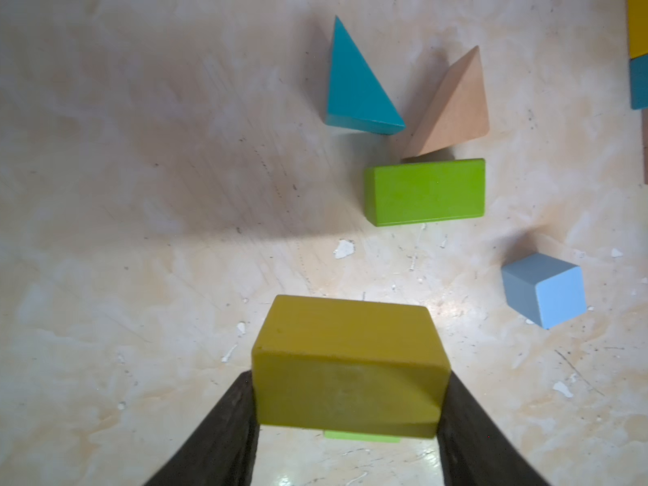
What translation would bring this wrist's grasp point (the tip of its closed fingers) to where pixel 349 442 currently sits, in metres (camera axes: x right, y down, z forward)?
(0.013, 0.088, 0.104)

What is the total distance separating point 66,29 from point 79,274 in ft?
0.390

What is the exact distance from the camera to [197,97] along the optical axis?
14.8 centimetres

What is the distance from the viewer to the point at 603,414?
0.694ft

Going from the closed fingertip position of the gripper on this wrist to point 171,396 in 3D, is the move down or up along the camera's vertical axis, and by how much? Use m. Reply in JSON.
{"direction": "down", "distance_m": 0.045}

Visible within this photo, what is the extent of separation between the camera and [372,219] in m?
0.145

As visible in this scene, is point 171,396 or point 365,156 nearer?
point 365,156

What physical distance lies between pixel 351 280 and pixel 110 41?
175 millimetres

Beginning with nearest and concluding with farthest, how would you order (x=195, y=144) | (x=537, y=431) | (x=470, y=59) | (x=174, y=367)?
1. (x=470, y=59)
2. (x=195, y=144)
3. (x=174, y=367)
4. (x=537, y=431)

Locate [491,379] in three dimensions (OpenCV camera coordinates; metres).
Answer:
(0.125, 0.095, 0.198)

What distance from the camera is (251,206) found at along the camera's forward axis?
16.1 cm

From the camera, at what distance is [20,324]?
0.168m

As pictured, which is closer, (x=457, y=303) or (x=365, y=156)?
(x=365, y=156)

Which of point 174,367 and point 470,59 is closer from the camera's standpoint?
point 470,59

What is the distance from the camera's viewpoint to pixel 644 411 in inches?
8.41

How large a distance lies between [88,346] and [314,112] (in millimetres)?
186

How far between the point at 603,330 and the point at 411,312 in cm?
21.0

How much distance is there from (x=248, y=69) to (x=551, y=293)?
8.28 inches

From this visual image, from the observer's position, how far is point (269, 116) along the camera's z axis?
0.497 feet

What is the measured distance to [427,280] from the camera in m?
0.178

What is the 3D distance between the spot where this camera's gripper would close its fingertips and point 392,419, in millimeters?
20

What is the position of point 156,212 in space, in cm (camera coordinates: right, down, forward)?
(-9.4, -1.6, 15.9)

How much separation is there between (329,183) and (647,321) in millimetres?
266

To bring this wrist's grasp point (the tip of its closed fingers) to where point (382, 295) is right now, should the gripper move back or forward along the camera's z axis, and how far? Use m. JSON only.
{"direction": "forward", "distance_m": 0.081}

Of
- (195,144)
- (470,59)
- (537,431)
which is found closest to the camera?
(470,59)

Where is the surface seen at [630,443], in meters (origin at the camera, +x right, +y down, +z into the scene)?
(0.262, 0.160, 0.220)

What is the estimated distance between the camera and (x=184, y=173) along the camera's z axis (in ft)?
0.510
